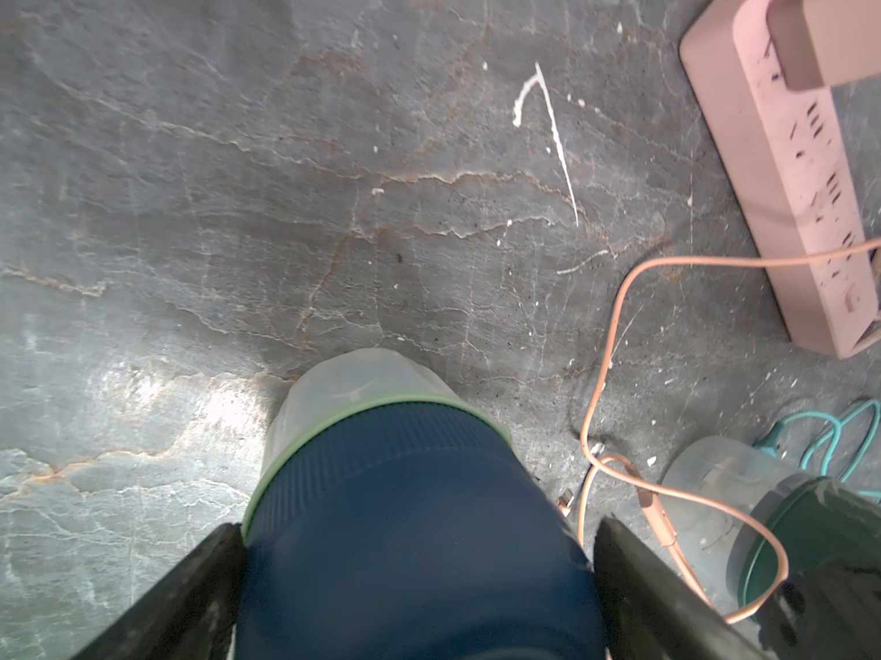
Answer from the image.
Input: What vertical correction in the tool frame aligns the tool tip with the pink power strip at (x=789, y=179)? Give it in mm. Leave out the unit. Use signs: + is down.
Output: -63
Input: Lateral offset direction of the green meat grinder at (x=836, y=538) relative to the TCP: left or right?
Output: right
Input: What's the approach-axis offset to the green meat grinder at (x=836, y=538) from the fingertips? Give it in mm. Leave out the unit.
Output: 63
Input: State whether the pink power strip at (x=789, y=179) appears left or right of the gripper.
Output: right
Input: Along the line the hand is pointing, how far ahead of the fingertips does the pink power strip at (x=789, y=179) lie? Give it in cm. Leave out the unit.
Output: 14.5
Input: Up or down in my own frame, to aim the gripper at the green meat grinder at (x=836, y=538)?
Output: down
